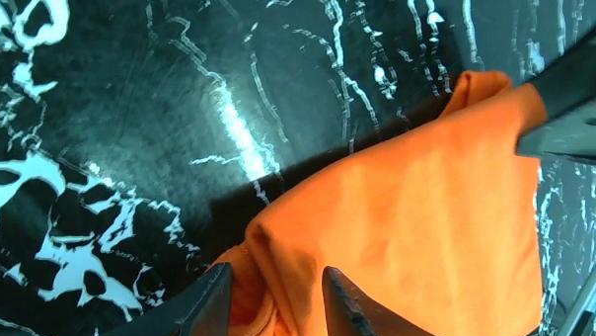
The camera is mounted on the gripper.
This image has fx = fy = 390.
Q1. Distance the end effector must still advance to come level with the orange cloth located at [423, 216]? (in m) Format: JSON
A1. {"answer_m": 0.047}

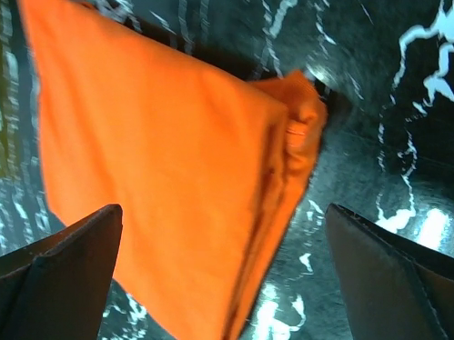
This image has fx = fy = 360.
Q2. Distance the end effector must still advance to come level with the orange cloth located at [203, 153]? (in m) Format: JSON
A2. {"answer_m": 0.047}

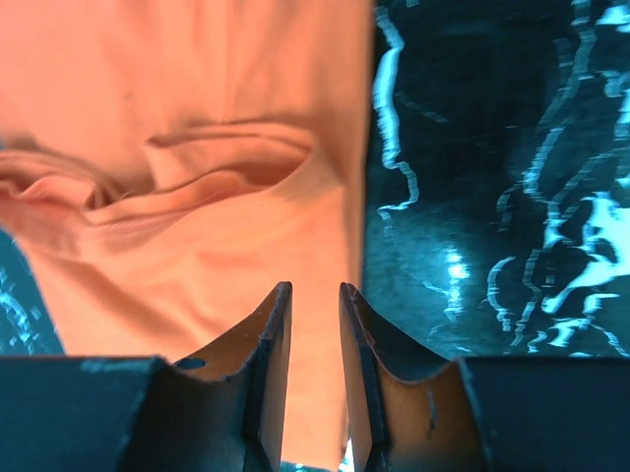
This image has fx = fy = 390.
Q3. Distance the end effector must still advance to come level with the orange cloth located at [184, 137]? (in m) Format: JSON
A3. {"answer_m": 0.070}

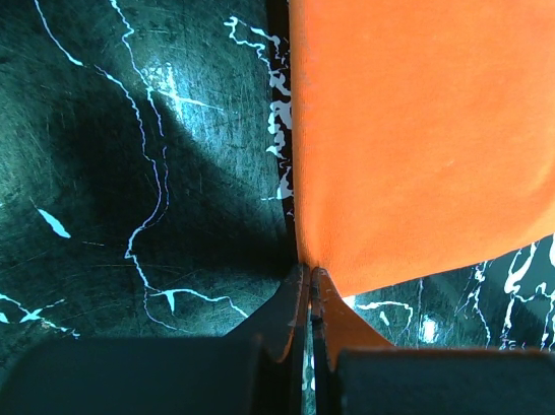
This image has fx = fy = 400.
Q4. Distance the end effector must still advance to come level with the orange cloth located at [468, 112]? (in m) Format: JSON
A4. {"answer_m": 0.052}

